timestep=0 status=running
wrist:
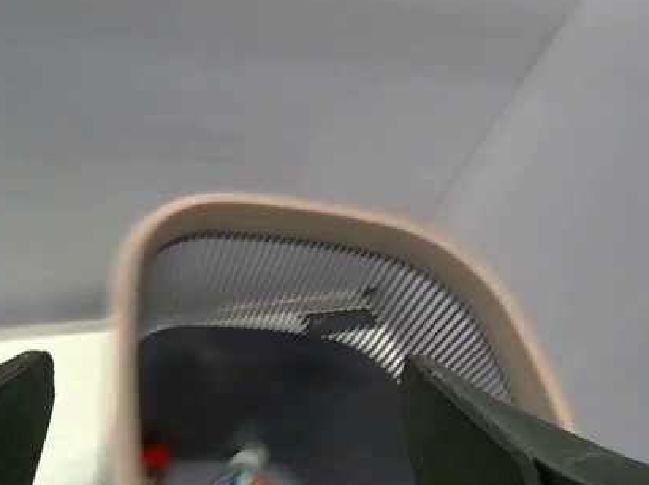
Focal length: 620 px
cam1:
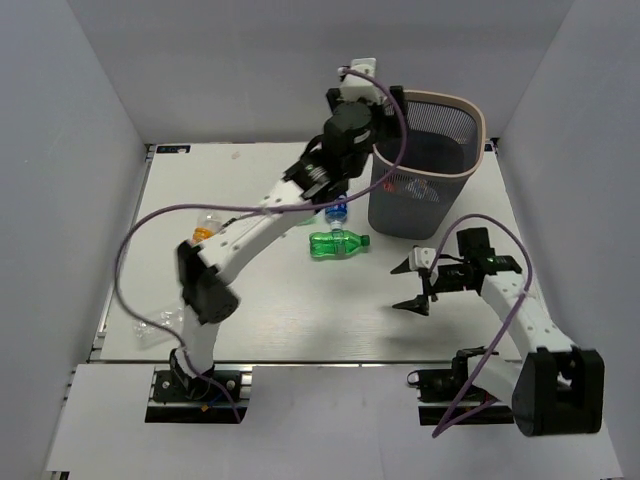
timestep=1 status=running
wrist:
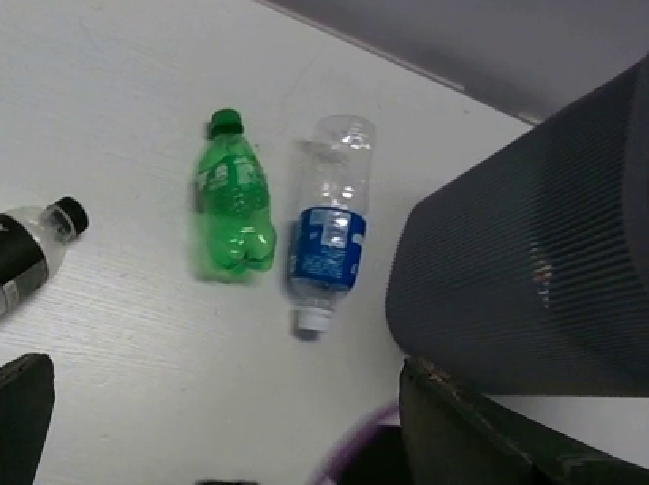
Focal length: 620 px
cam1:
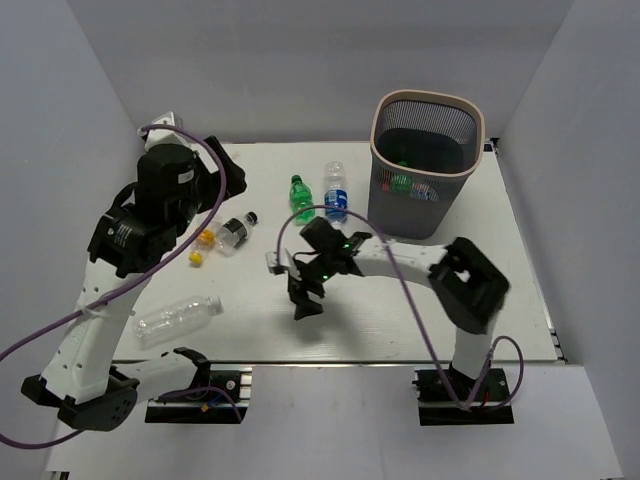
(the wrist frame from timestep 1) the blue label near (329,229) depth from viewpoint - 0.58 metres
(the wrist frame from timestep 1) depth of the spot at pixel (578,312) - 0.47 metres
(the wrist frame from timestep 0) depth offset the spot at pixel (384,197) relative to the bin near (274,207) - 0.34 metres
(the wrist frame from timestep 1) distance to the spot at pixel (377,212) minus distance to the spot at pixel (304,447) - 0.12 metres
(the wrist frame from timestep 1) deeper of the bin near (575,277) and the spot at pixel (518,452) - the bin near (575,277)
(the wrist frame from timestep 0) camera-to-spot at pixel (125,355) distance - 0.26 metres
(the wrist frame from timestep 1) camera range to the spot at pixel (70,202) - 0.49 metres
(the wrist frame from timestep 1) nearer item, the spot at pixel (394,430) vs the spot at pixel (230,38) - the spot at pixel (394,430)
